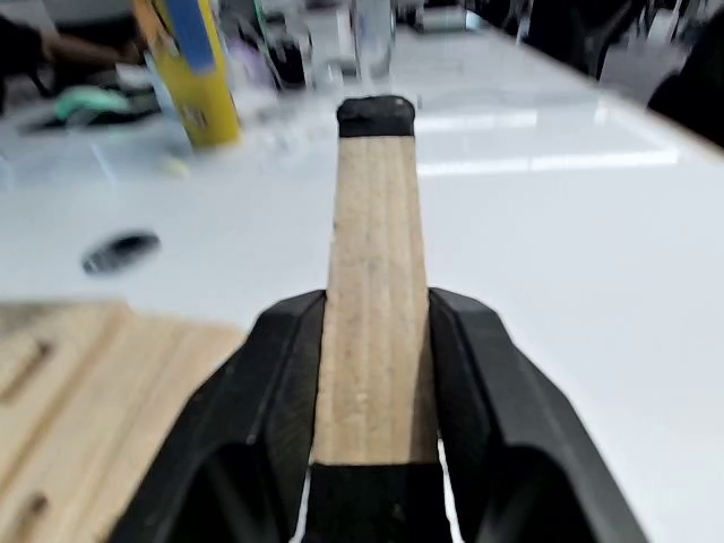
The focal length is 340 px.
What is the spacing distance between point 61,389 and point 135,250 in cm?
16.0

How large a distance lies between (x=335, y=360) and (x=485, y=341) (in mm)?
37

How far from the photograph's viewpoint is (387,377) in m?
0.082

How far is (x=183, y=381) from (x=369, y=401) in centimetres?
12.1

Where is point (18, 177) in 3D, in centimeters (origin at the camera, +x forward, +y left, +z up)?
(44.3, 45.6, 14.6)

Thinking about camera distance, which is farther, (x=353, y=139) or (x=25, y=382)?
(x=25, y=382)

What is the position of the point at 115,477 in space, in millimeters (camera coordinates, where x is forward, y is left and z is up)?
(130, 95, -72)

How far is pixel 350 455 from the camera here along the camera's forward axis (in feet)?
0.240

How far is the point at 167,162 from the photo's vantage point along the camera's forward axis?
44.3cm

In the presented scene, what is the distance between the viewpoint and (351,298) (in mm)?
95

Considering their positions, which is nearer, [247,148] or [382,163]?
[382,163]

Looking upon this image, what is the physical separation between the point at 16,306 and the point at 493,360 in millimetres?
271

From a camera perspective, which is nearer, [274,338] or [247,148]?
[274,338]

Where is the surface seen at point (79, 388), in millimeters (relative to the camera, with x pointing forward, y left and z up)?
(161, 135, -47)

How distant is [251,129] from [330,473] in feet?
1.830

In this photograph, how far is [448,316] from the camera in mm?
77

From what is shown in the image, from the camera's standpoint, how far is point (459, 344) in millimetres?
68

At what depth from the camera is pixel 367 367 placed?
0.084 metres

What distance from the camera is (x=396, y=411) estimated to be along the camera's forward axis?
7.8 cm

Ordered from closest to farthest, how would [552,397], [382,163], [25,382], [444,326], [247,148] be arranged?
[552,397]
[444,326]
[382,163]
[25,382]
[247,148]

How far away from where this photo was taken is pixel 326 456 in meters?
0.073

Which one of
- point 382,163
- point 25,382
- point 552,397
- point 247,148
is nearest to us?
point 552,397

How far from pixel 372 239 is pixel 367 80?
21.65 inches
